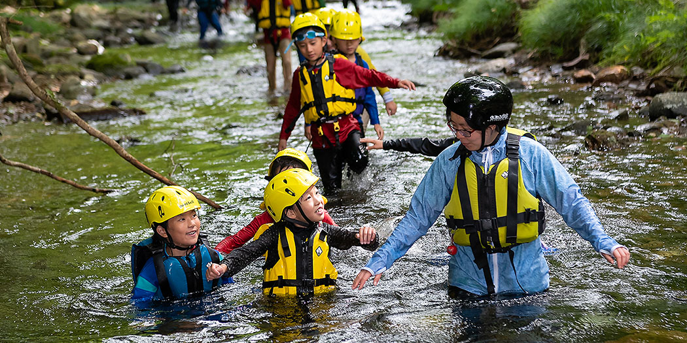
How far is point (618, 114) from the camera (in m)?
9.38
